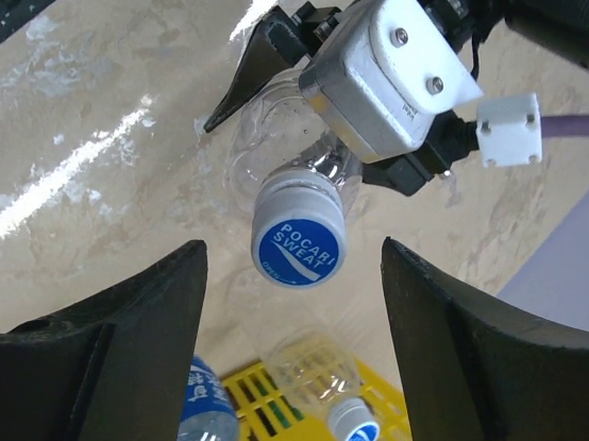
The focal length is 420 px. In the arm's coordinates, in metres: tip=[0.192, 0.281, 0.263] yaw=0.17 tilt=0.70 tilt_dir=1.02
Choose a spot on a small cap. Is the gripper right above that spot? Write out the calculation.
Small cap: pixel (353, 425)
Spot straight below the gripper: (292, 249)
Error right in the picture ≈ 0.071 m
Error up in the picture ≈ -0.174 m
Picture right, in the arm's axes = (cos(yaw), sin(yaw)) = (cos(0.17), sin(0.17)) = (0.986, 0.169)
Picture up, in the arm's axes = (-sin(yaw), cos(yaw)) = (-0.169, 0.986)
Move = error right × picture right + error up × picture up = 0.071 × (0.986, 0.169) + (-0.174) × (-0.169, 0.986) = (0.099, -0.160) m
Target = tip + move = (0.192, 0.281) + (0.099, -0.160) = (0.291, 0.121) m
Length of the move = √(0.099² + (-0.160)²) = 0.188 m
Lined up (within 0.02 m)? 0.188 ≥ 0.02, so no
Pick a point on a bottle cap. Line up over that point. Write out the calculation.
Bottle cap: pixel (299, 244)
Spot straight below the gripper: (292, 249)
Error right in the picture ≈ -0.008 m
Error up in the picture ≈ 0.013 m
Picture right, in the arm's axes = (cos(yaw), sin(yaw)) = (cos(0.17), sin(0.17)) = (0.986, 0.169)
Picture up, in the arm's axes = (-sin(yaw), cos(yaw)) = (-0.169, 0.986)
Move = error right × picture right + error up × picture up = -0.008 × (0.986, 0.169) + 0.013 × (-0.169, 0.986) = (-0.010, 0.011) m
Target = tip + move = (0.192, 0.281) + (-0.010, 0.011) = (0.182, 0.292) m
Length of the move = √((-0.010)² + 0.011²) = 0.015 m
Lined up before moving (within 0.02 m)? 0.015 < 0.02, so yes
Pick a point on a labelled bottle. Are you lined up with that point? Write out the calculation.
Labelled bottle: pixel (291, 175)
Spot straight below the gripper: (292, 249)
Error right in the picture ≈ 0.001 m
Error up in the picture ≈ 0.027 m
Picture right, in the arm's axes = (cos(yaw), sin(yaw)) = (cos(0.17), sin(0.17)) = (0.986, 0.169)
Picture up, in the arm's axes = (-sin(yaw), cos(yaw)) = (-0.169, 0.986)
Move = error right × picture right + error up × picture up = 0.001 × (0.986, 0.169) + 0.027 × (-0.169, 0.986) = (-0.004, 0.027) m
Target = tip + move = (0.192, 0.281) + (-0.004, 0.027) = (0.188, 0.308) m
Length of the move = √((-0.004)² + 0.027²) = 0.027 m
Lined up (within 0.02 m)? 0.027 ≥ 0.02, so no
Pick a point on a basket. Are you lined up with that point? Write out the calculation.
Basket: pixel (272, 423)
Spot straight below the gripper: (292, 249)
Error right in the picture ≈ 0.061 m (measured parallel to the ground, though from here the point appears left of the landing spot)
Error up in the picture ≈ -0.282 m
Picture right, in the arm's axes = (cos(yaw), sin(yaw)) = (cos(0.17), sin(0.17)) = (0.986, 0.169)
Picture up, in the arm's axes = (-sin(yaw), cos(yaw)) = (-0.169, 0.986)
Move = error right × picture right + error up × picture up = 0.061 × (0.986, 0.169) + (-0.282) × (-0.169, 0.986) = (0.108, -0.268) m
Target = tip + move = (0.192, 0.281) + (0.108, -0.268) = (0.300, 0.013) m
Length of the move = √(0.108² + (-0.268)²) = 0.289 m
Lined up (within 0.02 m)? 0.289 ≥ 0.02, so no
